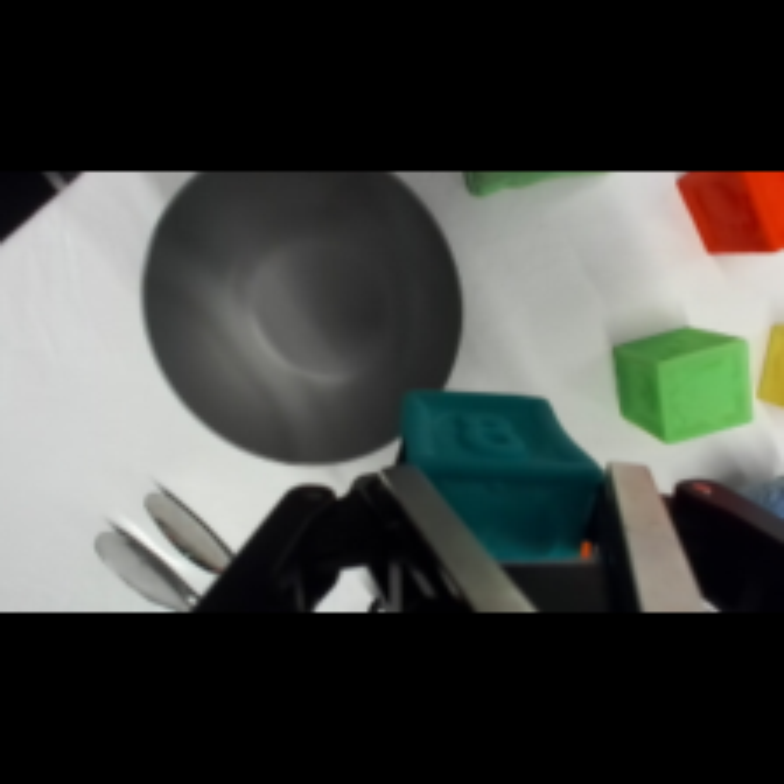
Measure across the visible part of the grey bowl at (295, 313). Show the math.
Physical size ≈ 17.3 cm
Edge pixels: (148, 318), (460, 318)
Size in the image = 460 - 148 = 312 px
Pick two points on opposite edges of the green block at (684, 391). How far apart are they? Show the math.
Physical size ≈ 7.4 cm
Edge pixels: (679, 330), (689, 438)
Size in the image = √((689 - 679)² + (438 - 330)²) = 108 px
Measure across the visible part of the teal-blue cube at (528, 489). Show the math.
Physical size ≈ 6.3 cm
Edge pixels: (443, 393), (580, 547)
Size in the image = √((580 - 443)² + (547 - 393)²) = 206 px
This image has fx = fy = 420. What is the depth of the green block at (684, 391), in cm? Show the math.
Distance from the camera = focal length × physical size / size in the image = 420 × 7.4 / 108 = 28.8 cm
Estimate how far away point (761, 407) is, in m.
0.323
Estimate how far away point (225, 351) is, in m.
0.281
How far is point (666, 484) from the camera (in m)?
0.338
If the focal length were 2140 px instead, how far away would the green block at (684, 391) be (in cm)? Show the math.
Distance from the camera = focal length × physical size / size in the image = 2140 × 7.4 / 108 = 146.6 cm
